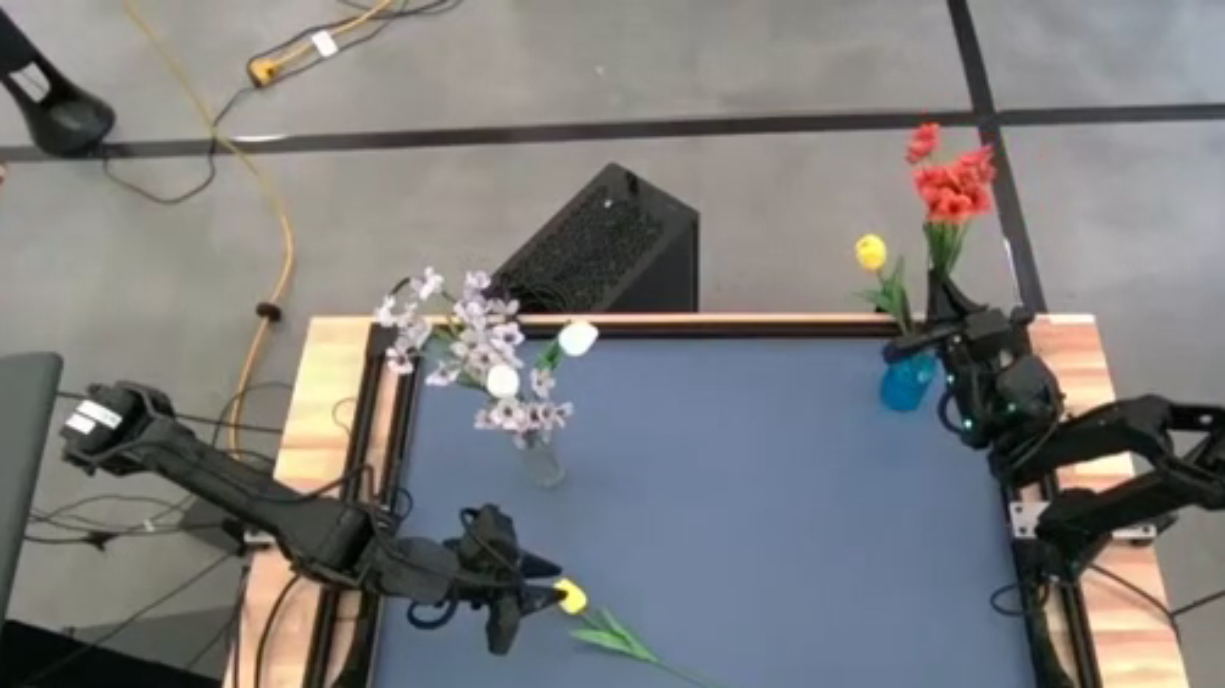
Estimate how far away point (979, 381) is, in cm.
90.4
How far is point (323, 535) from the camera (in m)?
0.77
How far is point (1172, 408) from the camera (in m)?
0.73
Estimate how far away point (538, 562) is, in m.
0.91
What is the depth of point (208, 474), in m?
0.74
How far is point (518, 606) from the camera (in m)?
0.81
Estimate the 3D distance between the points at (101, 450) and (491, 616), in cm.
40.5
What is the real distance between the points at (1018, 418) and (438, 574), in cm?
62.9
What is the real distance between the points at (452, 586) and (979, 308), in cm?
67.9
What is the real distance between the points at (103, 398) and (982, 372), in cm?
92.4
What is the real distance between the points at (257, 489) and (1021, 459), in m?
0.81
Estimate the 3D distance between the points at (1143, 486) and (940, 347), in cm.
27.0
